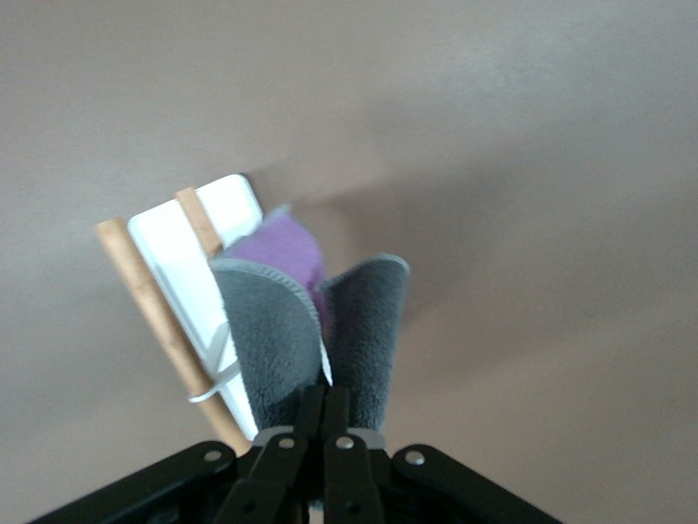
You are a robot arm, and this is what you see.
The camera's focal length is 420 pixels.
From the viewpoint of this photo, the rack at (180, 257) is 368 mm away.
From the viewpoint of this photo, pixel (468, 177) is 390 mm away.
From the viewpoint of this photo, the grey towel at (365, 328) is 174 mm away.
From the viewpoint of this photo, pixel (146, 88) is 340 mm away.
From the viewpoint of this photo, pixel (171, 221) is 360 mm away.
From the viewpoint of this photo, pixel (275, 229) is 253 mm away.
